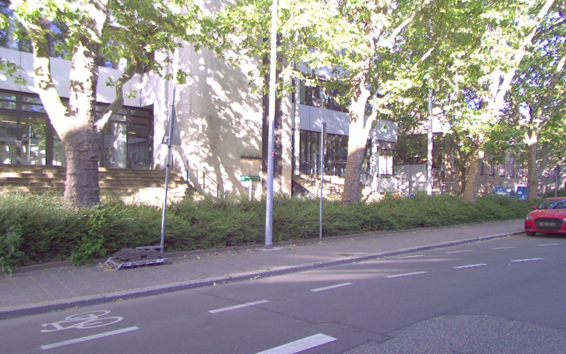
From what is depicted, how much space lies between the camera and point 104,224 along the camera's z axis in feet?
26.2

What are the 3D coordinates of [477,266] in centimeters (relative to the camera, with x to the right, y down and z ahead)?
(394, 175, 884)

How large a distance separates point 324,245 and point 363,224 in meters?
3.24

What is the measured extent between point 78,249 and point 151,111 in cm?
1591

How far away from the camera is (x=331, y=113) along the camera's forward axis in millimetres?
32039

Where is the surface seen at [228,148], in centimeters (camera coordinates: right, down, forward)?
(-254, -126, 1973)

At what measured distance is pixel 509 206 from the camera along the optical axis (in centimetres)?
2248

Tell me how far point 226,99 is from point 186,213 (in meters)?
10.4

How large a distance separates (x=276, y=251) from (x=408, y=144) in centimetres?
3684

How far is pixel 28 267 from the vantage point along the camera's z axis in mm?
6990

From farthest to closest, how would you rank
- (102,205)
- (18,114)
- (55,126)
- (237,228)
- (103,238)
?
1. (18,114)
2. (237,228)
3. (102,205)
4. (55,126)
5. (103,238)

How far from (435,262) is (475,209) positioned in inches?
423

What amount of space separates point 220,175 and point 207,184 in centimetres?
77

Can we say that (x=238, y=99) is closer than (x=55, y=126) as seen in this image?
No

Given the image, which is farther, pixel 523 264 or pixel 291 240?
pixel 291 240

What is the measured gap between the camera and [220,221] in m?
10.4

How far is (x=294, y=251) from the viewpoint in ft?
33.2

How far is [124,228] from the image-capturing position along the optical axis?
27.5 ft

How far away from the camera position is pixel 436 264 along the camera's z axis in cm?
905

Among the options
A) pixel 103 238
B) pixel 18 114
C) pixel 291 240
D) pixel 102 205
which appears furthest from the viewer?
pixel 18 114

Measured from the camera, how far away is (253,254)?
947 cm

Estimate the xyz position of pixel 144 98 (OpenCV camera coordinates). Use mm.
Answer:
(-7124, -3877, 21576)
